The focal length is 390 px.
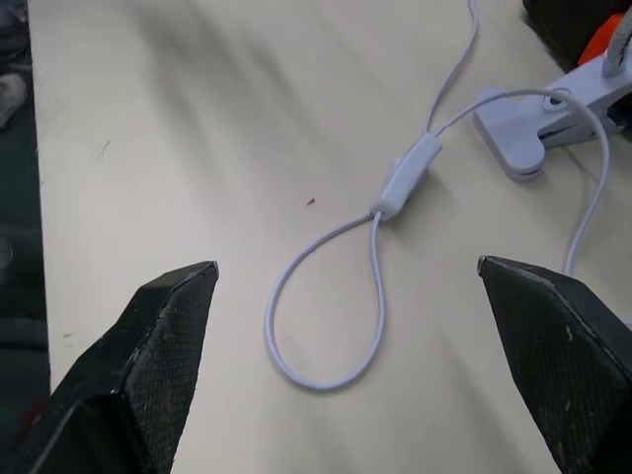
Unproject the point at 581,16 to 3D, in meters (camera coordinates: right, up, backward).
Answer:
(0.201, 0.164, -0.286)

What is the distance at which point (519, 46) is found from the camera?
12.93 inches

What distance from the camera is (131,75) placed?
1.002 ft

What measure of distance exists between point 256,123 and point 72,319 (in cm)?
17.3

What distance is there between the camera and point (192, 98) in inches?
11.61

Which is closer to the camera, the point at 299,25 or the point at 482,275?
the point at 482,275

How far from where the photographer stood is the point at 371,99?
0.297m

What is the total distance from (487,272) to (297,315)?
0.133 metres

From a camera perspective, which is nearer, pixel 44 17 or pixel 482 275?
pixel 482 275

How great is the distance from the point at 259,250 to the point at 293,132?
0.096 metres

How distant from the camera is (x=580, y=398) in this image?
0.064 metres

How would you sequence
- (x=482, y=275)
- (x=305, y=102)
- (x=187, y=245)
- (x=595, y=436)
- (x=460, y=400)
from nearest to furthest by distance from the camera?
1. (x=595, y=436)
2. (x=482, y=275)
3. (x=460, y=400)
4. (x=187, y=245)
5. (x=305, y=102)

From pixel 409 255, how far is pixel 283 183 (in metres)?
0.093

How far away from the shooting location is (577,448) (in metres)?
0.064

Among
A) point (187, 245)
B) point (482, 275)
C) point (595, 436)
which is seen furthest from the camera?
point (187, 245)

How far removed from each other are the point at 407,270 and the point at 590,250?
115 mm

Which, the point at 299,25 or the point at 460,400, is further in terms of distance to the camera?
the point at 299,25

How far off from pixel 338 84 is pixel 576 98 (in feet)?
0.532

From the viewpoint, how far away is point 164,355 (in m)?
0.069

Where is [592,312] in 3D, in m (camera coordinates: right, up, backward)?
(0.049, -0.013, -0.067)

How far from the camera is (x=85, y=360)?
6.1 cm

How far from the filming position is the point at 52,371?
203mm

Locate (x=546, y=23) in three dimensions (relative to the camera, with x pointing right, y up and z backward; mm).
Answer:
(194, 176, -317)
